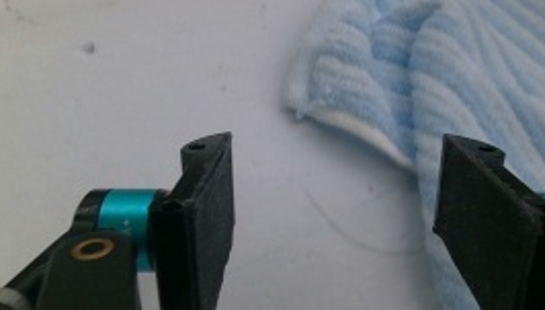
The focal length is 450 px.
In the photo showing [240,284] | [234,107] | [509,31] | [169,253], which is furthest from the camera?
[509,31]

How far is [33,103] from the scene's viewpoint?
166 millimetres

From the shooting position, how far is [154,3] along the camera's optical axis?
21.4 cm

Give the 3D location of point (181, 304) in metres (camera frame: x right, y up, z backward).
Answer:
(-0.015, -0.025, -0.076)

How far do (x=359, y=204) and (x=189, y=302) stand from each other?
3.62 inches

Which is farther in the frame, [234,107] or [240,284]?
[234,107]

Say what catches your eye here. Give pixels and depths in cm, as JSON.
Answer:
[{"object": "towel", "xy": [525, 56], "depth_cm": 22.0}]

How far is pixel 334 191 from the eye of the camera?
15.7 centimetres

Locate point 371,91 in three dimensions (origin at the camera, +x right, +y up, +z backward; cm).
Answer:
(4.1, 2.6, -18.1)

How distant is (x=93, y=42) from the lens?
192 mm

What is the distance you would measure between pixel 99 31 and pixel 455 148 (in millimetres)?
162

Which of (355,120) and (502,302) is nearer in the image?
(502,302)

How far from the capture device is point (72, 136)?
15.9 cm

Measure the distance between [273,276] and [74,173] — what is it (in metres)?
0.07

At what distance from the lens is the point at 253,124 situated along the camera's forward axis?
0.17m

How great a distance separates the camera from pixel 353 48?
0.630 ft

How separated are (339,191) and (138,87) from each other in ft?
0.29

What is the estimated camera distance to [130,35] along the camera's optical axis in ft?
0.65
